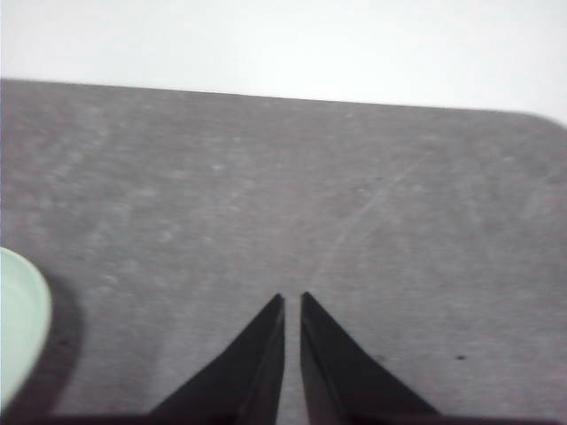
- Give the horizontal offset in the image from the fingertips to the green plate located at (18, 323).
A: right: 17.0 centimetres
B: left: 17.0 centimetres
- B
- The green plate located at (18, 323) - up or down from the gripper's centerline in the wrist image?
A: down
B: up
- A
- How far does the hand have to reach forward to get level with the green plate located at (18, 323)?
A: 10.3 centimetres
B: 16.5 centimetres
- A
